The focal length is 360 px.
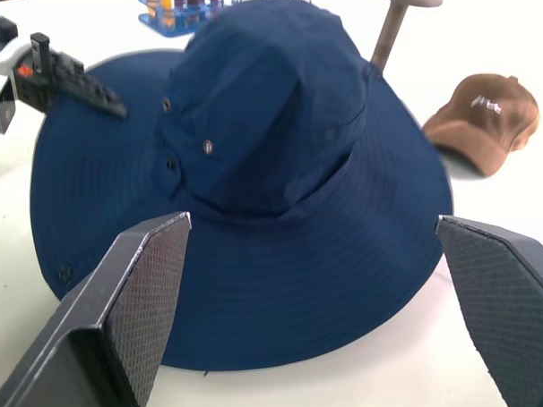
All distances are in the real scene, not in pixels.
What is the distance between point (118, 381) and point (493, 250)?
0.081m

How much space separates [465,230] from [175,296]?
0.247 ft

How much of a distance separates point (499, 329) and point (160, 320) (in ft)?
0.242

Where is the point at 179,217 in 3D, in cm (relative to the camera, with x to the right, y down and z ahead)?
(-2.5, 0.4, 9.5)

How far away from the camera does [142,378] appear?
2.66 inches

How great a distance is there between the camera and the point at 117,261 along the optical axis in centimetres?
6.7

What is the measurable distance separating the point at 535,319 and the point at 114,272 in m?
0.079

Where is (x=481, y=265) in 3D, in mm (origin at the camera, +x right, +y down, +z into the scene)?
(49, 14, 83)

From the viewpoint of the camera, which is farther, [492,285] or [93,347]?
[492,285]

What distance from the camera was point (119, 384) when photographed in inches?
2.44

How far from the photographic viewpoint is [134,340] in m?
0.065

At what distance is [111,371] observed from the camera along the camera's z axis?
0.197 ft

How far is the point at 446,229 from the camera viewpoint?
99mm

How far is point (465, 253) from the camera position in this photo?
0.296 feet

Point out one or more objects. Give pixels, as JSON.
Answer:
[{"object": "cap", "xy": [267, 133]}]

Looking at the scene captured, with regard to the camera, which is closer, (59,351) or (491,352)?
(59,351)

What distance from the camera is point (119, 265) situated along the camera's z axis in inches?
2.59
